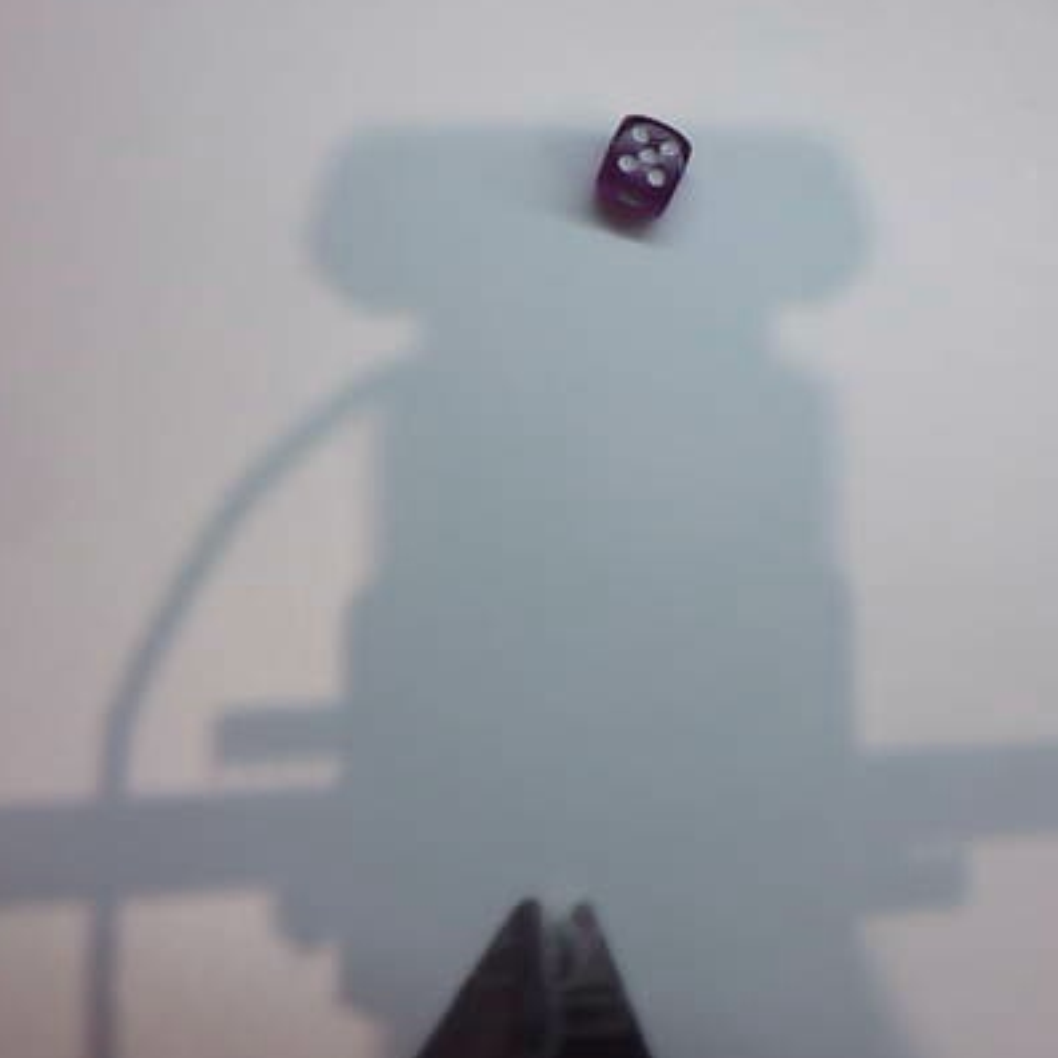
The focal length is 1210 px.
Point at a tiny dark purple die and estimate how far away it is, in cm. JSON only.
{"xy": [639, 169], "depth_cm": 18.9}
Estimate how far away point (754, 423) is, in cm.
20.2
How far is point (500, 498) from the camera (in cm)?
19.5
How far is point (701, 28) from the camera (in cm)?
20.5
